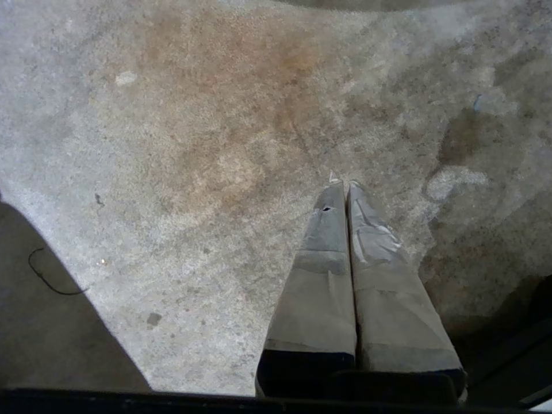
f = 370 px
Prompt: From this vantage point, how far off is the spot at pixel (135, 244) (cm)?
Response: approx. 54.8 centimetres

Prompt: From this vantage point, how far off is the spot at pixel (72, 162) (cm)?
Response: approx. 53.8 centimetres

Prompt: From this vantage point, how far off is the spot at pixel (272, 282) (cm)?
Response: approx. 53.2 centimetres

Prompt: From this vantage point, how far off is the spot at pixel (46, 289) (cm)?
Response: approx. 57.9 centimetres

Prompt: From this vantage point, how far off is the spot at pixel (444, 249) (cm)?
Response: approx. 49.4 centimetres

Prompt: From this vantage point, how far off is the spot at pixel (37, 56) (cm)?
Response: approx. 51.6 centimetres

